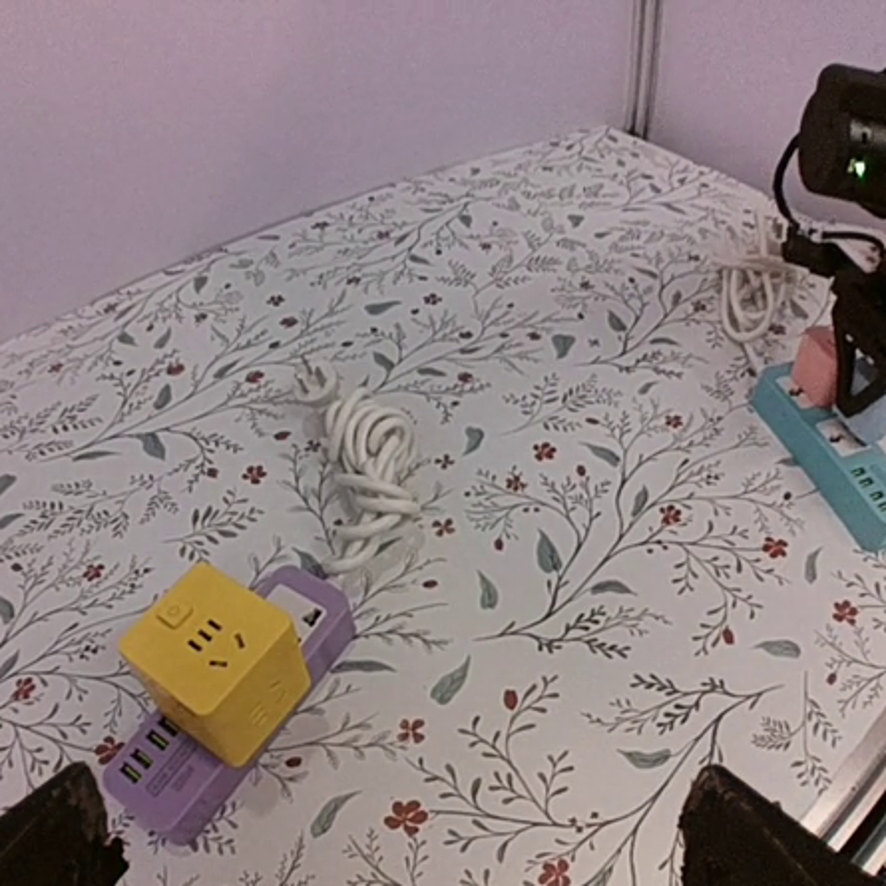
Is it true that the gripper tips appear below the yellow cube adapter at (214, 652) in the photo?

Yes.

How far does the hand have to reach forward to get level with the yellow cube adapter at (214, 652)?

14.9 centimetres.

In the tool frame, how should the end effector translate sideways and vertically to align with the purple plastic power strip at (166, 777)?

Left: 10.8 centimetres, then down: 16.8 centimetres.

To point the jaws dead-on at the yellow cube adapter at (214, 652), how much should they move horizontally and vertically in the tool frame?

Left: 7.5 centimetres, then down: 9.5 centimetres.

